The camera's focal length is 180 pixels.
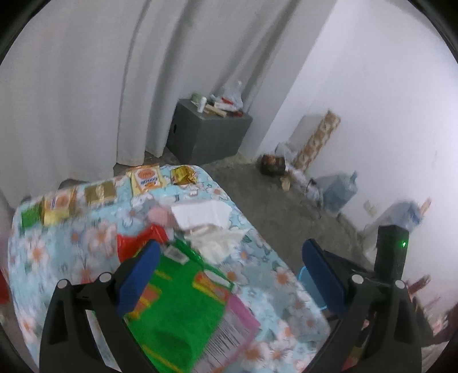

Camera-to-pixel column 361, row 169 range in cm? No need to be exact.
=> 141
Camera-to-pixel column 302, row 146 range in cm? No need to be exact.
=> 182
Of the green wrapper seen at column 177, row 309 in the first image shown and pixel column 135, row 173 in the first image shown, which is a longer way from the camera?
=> pixel column 135, row 173 in the first image shown
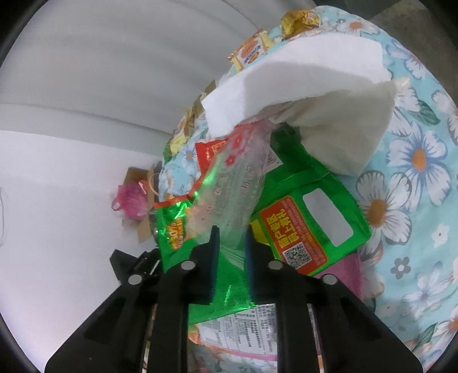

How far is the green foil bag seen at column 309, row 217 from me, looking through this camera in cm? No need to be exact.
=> 13
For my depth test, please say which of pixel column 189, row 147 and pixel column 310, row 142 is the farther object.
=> pixel column 189, row 147
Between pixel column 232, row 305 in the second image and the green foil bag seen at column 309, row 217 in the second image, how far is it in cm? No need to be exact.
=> 10
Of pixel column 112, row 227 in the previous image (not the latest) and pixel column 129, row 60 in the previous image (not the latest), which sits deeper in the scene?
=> pixel column 129, row 60 in the previous image (not the latest)
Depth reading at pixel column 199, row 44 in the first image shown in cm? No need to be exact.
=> 83
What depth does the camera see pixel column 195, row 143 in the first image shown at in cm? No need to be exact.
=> 111
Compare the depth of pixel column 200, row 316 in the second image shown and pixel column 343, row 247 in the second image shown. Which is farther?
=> pixel column 200, row 316 in the second image shown
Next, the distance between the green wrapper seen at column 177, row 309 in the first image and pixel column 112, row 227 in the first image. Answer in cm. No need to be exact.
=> 20
